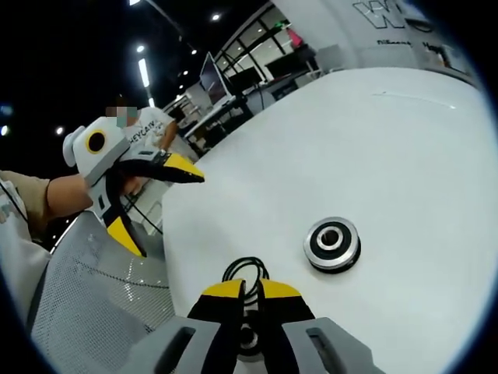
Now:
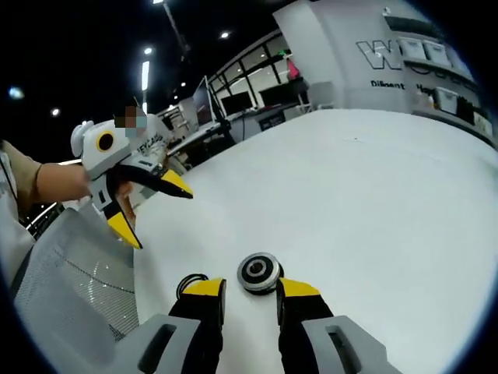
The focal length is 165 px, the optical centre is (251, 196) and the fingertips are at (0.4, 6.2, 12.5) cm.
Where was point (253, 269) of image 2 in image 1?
[325, 240]
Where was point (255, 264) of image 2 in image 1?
[328, 233]
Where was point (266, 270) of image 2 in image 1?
[343, 241]
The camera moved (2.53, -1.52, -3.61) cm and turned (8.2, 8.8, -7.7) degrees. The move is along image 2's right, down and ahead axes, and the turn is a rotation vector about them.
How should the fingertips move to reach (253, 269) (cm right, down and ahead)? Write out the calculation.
In image 1: (325, 240)
Lens distortion: too large to triangulate
Depth ≈ 14.8 cm
Right of the camera ≈ 0.2 cm
Down from the camera ≈ 7.0 cm
From the fingertips = (right, down, depth) - fingertips = (0.2, 7.0, 14.8) - (0.4, 6.2, 12.5) = (-0.2, 0.8, 2.3) cm
Between the fingers? no
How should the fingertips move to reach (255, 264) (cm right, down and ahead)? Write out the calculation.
In image 1: (328, 233)
Lens distortion: too large to triangulate
Depth ≈ 15.1 cm
Right of the camera ≈ 0.4 cm
Down from the camera ≈ 6.6 cm
From the fingertips = (right, down, depth) - fingertips = (0.4, 6.6, 15.1) - (0.4, 6.2, 12.5) = (0.0, 0.4, 2.6) cm
Between the fingers? no
